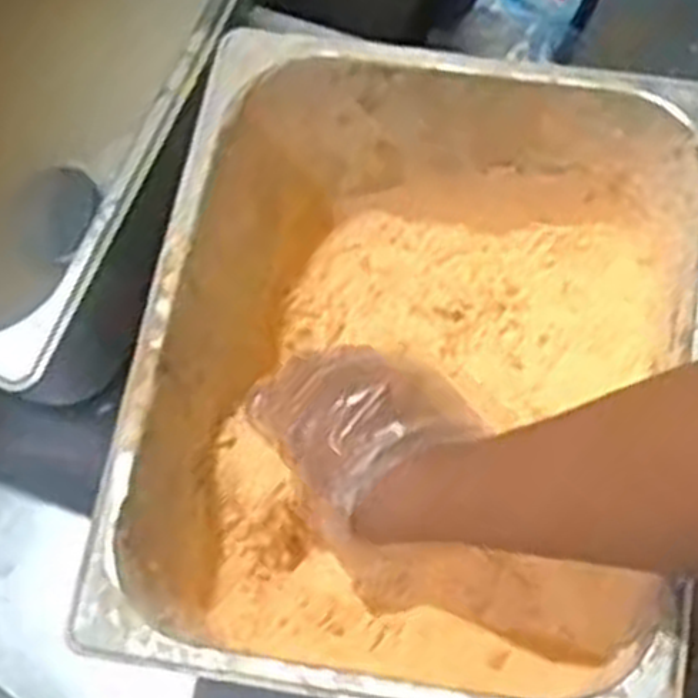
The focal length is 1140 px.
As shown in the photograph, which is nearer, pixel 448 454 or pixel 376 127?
pixel 448 454

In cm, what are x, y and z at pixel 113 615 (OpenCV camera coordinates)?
(-10.2, 11.6, 49.5)

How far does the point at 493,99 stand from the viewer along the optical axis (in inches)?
23.36

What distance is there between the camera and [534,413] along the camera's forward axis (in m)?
0.623

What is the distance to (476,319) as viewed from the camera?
67.2cm

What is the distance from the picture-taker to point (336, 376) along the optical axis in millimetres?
575

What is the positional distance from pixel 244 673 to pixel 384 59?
31.1 centimetres

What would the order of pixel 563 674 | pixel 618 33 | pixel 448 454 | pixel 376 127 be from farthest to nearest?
pixel 618 33 → pixel 376 127 → pixel 563 674 → pixel 448 454

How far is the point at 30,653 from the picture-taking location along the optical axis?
640 mm

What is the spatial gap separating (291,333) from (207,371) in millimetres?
97

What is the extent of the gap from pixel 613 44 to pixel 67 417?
56.5cm

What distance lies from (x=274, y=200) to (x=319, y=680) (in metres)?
0.290

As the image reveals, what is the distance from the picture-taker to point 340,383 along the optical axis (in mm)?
575

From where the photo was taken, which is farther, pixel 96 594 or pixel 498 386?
pixel 498 386

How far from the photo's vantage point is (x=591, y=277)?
2.197ft

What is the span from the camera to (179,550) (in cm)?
57.8

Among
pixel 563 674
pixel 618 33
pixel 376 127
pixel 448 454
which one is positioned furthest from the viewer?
pixel 618 33

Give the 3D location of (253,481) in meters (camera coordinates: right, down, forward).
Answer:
(-0.050, 0.071, 0.603)

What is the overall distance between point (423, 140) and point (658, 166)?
0.422 feet

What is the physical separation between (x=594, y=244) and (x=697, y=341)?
16.6 centimetres

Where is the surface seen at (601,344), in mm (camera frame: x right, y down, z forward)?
(144, -2, 641)

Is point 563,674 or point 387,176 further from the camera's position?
point 387,176

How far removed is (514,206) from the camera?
66.7 centimetres
